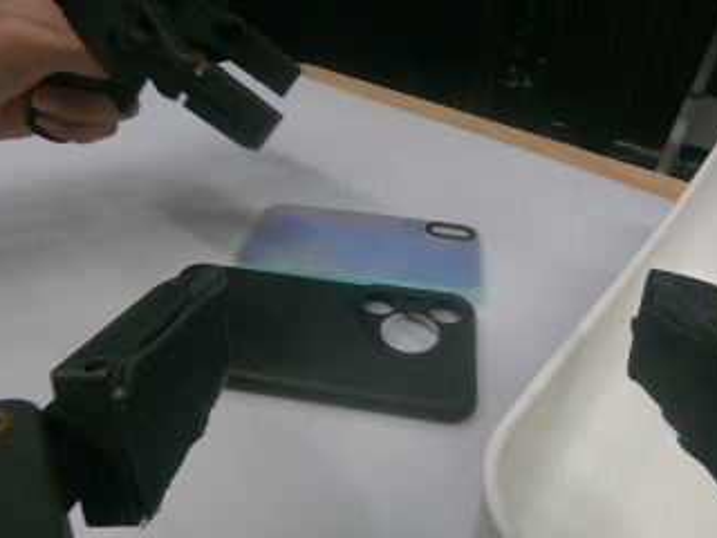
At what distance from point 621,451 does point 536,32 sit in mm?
2059

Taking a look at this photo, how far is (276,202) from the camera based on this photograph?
14.22 inches

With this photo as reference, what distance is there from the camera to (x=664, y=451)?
19.6cm

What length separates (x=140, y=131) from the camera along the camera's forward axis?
45.8cm

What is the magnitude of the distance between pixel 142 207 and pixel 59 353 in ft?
0.46

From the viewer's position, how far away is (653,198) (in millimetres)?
381

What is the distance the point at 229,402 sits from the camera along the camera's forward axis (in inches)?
8.58

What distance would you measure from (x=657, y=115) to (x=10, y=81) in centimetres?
198.1

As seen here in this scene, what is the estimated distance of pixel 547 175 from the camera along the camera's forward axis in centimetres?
40.6

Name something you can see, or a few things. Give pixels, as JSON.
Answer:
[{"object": "white bin", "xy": [626, 382]}]

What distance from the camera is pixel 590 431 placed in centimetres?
20.2

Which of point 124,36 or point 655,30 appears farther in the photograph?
point 655,30

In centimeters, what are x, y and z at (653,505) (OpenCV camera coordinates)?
(11.1, 8.9, 17.8)

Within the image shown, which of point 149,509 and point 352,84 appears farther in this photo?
point 352,84

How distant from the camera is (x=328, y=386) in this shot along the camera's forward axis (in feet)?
0.70

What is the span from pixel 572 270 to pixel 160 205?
284mm

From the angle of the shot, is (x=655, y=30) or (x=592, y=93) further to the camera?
(x=592, y=93)

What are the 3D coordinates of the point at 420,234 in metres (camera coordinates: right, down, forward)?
(0.041, -0.023, 0.322)
